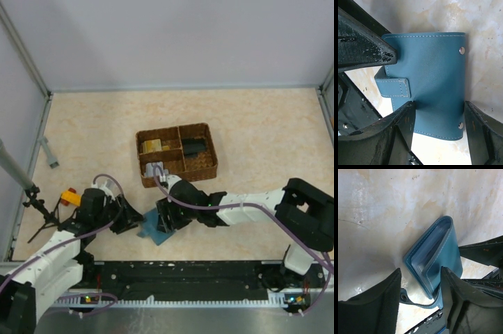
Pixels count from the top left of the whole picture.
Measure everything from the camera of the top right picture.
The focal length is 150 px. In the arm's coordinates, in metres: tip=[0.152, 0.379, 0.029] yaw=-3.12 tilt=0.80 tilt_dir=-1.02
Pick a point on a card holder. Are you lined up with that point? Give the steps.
Card holder: at (434, 68)
Spot straight below the gripper: (438, 104)
Error right in the image: about 0.000 m
Error up in the image: about 0.036 m
Image right, in the arm's axes = (cos(yaw), sin(yaw)) = (cos(-3.12), sin(-3.12)) = (-1.000, -0.022)
Image up, in the arm's axes = (-sin(yaw), cos(yaw)) = (0.022, -1.000)
Move = error right * image right + error up * image up = 0.000 * (-1.000, -0.022) + 0.036 * (0.022, -1.000) = (0.001, -0.036) m
Target = tip + move = (0.152, 0.379) + (0.001, -0.036) = (0.153, 0.343) m
Distance to move = sqrt(0.001^2 + (-0.036)^2) = 0.036 m
Lined up (within 0.02 m)? 0.036 >= 0.02, so no
